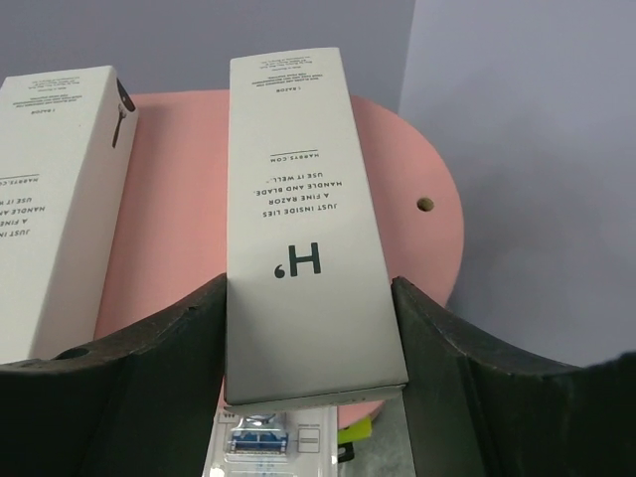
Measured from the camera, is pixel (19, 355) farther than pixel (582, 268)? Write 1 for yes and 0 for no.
0
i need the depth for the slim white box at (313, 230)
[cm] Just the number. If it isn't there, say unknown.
14.3
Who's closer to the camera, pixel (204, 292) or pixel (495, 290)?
pixel (204, 292)
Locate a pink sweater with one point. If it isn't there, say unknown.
unknown
